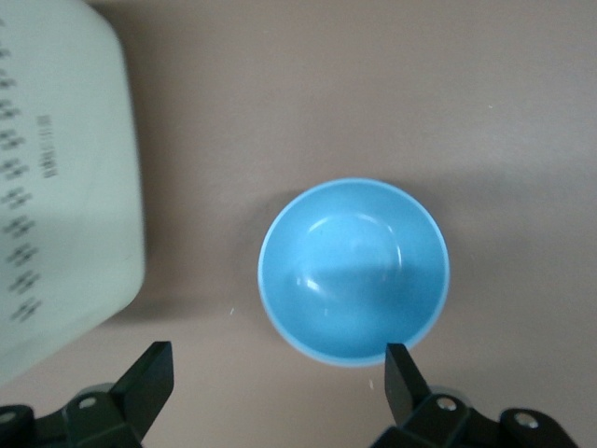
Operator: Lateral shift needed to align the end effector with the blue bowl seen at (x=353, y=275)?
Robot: 2.1 inches right.
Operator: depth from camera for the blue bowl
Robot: 11.9 inches.
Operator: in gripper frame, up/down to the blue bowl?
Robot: 0.4 inches up.
